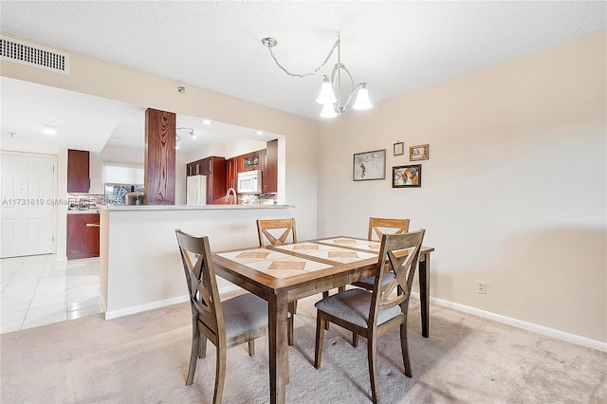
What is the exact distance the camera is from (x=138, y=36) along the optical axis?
212 centimetres

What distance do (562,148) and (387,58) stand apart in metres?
1.60

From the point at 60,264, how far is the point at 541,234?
6.56 metres

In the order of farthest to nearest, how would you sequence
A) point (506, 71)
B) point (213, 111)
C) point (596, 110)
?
1. point (213, 111)
2. point (506, 71)
3. point (596, 110)

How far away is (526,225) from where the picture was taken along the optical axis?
2.38 meters

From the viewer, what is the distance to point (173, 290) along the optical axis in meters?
2.88

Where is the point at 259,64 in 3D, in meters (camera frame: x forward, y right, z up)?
(2.55, -0.41, 1.28)

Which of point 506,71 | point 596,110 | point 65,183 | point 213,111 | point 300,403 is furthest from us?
point 65,183

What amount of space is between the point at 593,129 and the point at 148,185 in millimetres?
3859

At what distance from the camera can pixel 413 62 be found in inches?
98.4

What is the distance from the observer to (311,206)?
423 centimetres

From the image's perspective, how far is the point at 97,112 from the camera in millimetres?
2938

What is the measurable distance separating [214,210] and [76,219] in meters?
3.65

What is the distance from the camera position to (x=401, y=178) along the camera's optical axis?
3.25 m

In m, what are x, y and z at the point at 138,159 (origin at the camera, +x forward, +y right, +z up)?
(6.10, -3.65, 0.94)

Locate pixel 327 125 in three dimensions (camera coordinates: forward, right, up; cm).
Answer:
(418, 37, 116)

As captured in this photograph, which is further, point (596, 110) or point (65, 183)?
point (65, 183)

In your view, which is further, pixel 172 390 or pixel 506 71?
pixel 506 71

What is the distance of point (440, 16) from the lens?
6.16 feet

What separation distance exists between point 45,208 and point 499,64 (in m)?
7.41

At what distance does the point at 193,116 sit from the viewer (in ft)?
9.89

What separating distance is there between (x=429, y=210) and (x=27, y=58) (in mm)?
3819

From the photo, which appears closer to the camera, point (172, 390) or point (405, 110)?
point (172, 390)
